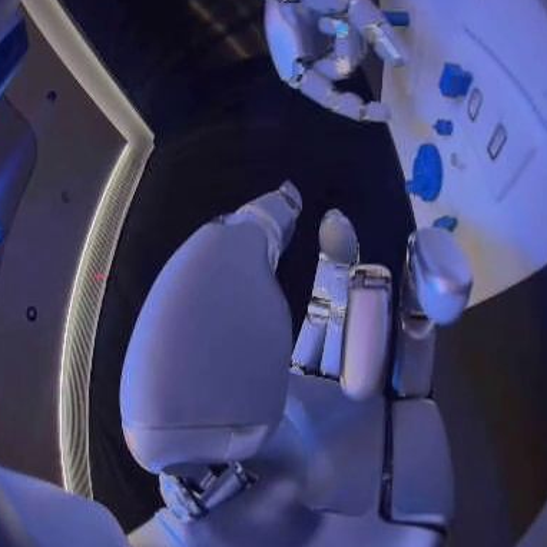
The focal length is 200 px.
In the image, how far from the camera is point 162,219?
102.7 cm

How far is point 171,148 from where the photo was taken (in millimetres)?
1266

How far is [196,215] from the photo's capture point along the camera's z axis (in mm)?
910

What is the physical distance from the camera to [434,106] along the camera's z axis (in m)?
0.138

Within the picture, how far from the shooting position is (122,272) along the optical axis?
3.453 feet

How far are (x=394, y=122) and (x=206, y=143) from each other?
1.100 metres

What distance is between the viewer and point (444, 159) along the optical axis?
0.147 meters

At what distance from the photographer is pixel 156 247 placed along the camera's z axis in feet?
3.200

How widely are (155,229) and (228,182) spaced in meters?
0.528

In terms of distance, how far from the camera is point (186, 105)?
125.3 centimetres

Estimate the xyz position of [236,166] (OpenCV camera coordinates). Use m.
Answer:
(-0.183, -0.418, 0.893)

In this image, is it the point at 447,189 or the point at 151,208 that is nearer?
the point at 447,189

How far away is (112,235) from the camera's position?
3.778ft

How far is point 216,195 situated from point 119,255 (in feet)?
2.871

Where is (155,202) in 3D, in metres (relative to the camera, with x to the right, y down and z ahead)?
(-0.784, -0.364, 1.117)

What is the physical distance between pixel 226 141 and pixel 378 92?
0.881 meters

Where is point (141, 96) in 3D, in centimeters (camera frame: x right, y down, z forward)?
(-119.7, -122.9, 120.5)

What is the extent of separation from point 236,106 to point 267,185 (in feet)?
2.148

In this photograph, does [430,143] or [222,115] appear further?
[222,115]

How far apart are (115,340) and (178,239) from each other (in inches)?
25.17

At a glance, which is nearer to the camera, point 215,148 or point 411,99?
point 411,99
